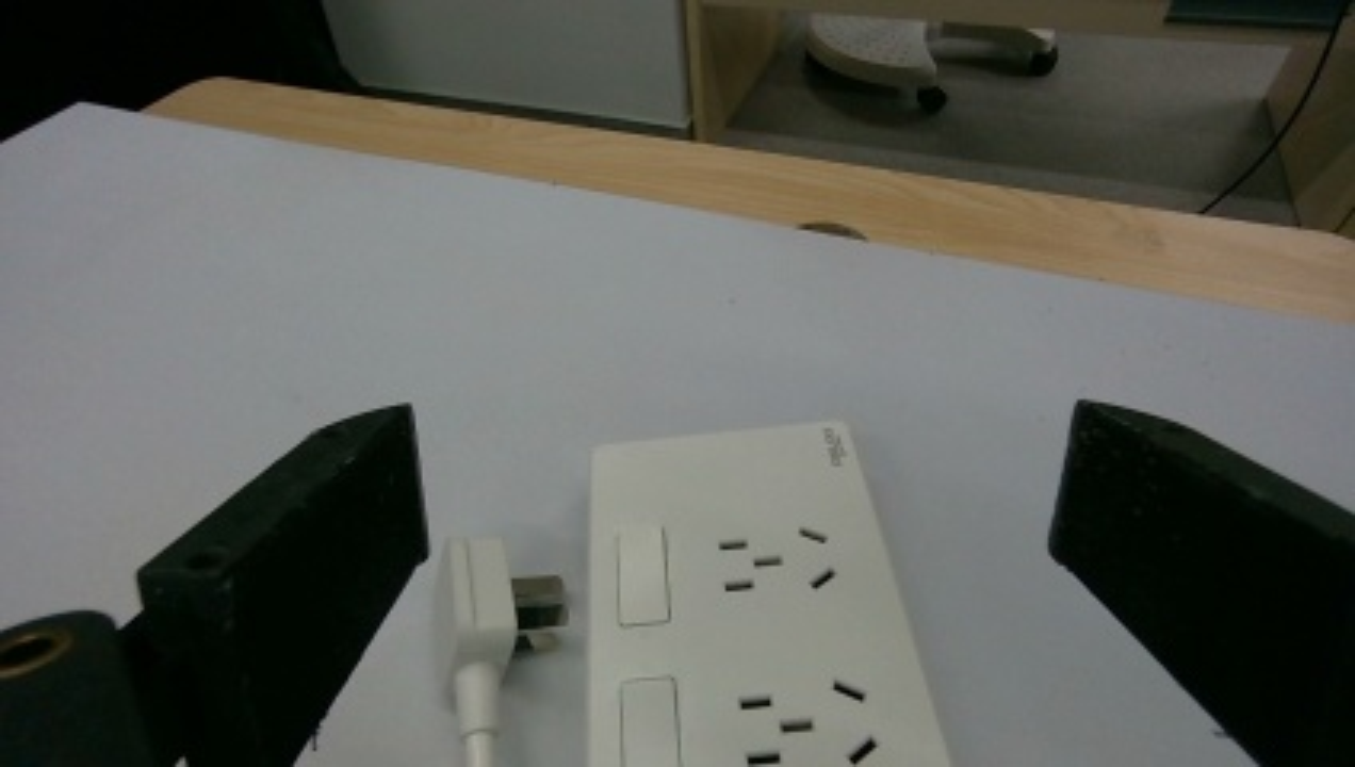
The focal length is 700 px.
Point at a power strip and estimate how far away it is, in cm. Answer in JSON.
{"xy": [755, 669], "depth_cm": 17.6}
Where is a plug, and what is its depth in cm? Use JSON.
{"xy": [500, 612], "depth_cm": 18.3}
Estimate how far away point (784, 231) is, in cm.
34.1
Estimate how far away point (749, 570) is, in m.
0.20
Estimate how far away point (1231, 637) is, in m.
0.07
